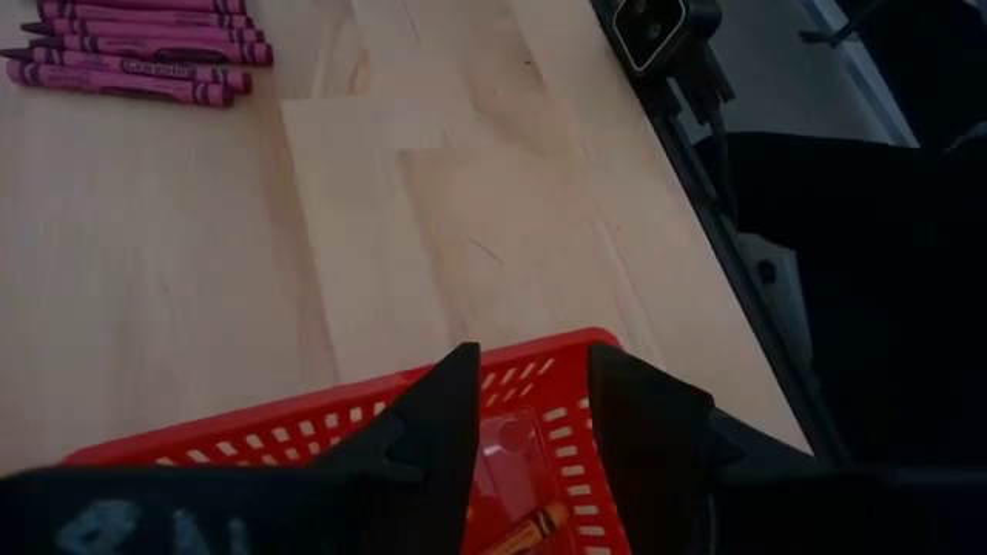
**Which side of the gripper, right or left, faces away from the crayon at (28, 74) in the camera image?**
Right

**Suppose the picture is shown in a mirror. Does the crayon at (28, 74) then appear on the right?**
Yes

